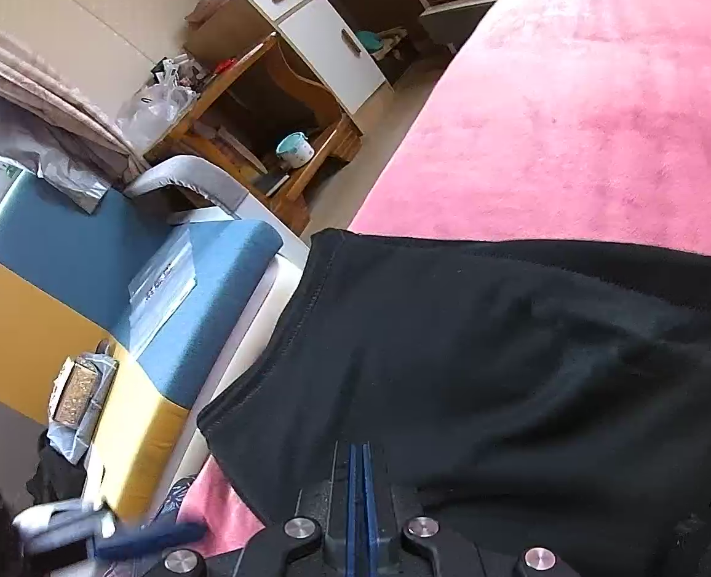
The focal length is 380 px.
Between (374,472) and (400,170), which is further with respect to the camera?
(400,170)

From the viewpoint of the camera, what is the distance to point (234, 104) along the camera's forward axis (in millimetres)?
1305

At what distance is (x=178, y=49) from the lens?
1205mm

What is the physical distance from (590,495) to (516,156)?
8.93 inches

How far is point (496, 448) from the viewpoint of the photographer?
0.467 feet

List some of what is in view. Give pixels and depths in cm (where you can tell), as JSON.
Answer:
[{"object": "white plastic bag", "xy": [158, 100], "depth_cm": 87.9}, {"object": "white-fronted wooden cabinet", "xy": [330, 39], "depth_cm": 115.6}, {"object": "wooden desk", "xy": [256, 125], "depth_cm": 136.2}, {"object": "small teal cup", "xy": [294, 149], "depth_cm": 110.7}, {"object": "blue-and-yellow padded bench", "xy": [66, 290], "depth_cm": 85.0}, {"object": "pink plush blanket", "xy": [631, 94]}]

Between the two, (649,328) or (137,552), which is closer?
(137,552)

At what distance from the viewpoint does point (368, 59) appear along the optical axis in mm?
1294

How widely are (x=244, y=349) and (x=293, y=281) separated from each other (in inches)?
6.71

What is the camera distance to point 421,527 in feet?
0.23

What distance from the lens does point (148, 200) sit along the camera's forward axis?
103.6 cm

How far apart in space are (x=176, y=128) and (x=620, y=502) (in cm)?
104.8

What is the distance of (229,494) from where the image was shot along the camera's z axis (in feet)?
0.77

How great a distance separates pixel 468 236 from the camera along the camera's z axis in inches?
9.38

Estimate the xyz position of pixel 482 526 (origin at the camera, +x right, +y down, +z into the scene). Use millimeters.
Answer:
(55, 98, 130)

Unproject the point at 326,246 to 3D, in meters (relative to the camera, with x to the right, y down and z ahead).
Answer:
(-0.021, -0.032, 0.286)

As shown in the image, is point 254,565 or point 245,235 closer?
point 254,565

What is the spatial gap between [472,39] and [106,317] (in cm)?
110.6
